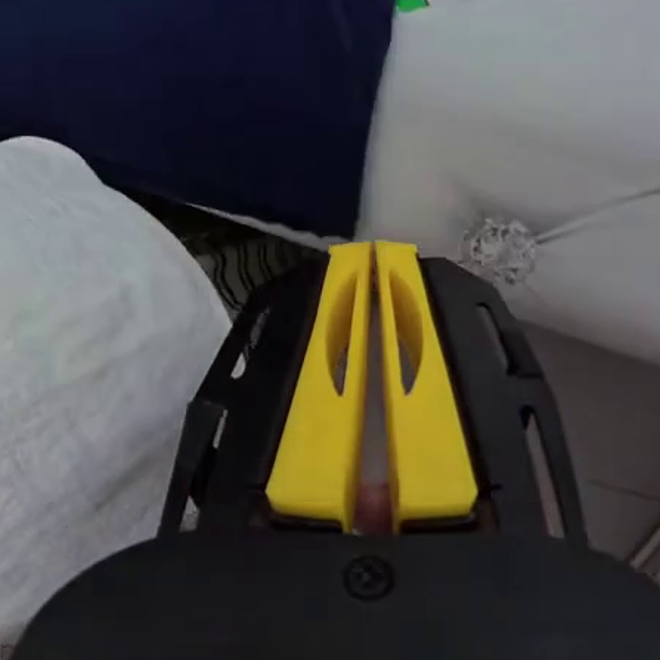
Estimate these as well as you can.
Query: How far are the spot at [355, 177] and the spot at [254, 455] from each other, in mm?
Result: Roughly 144 millimetres in a straight line.
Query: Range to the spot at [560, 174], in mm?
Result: 148 millimetres from the camera.
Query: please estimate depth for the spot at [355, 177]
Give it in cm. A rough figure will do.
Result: Roughly 18 centimetres.
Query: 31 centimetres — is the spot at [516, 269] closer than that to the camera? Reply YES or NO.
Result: YES
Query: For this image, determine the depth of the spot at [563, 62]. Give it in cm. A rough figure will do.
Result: Roughly 13 centimetres from the viewpoint.
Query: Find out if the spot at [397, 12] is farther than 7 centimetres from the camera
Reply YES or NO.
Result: YES
